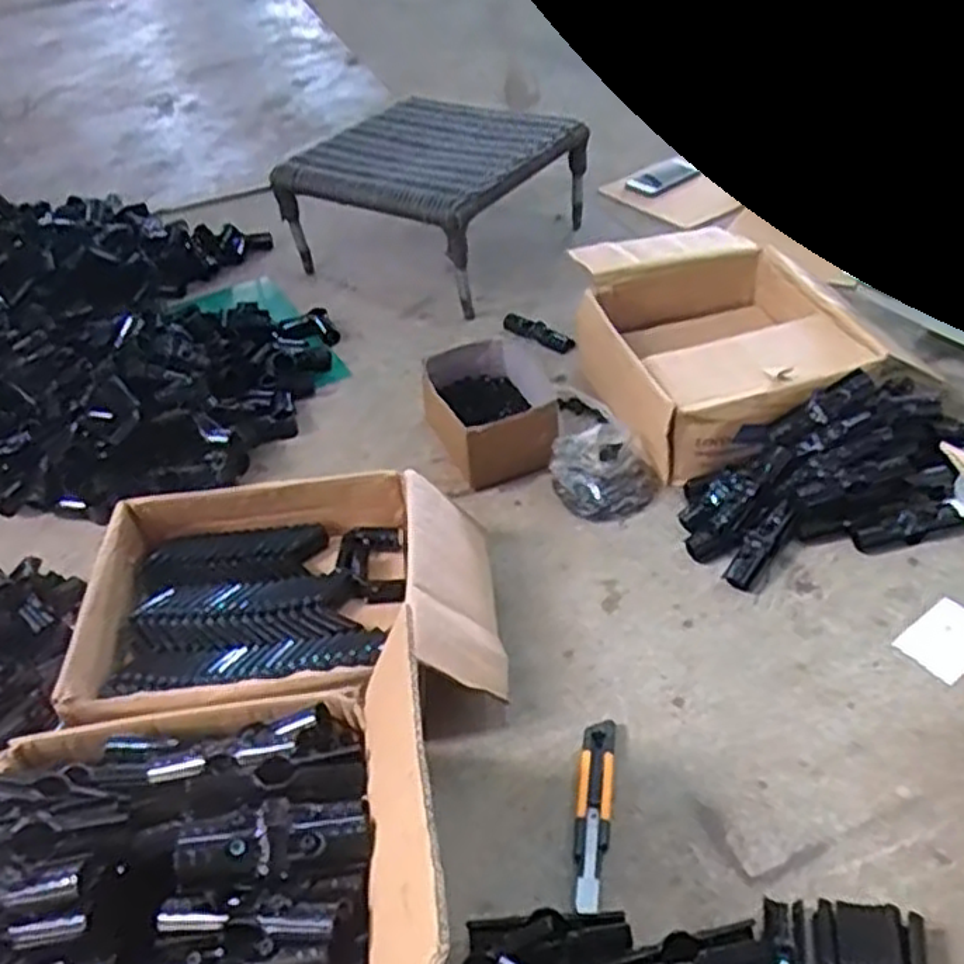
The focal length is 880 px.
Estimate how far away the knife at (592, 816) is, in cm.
80.5
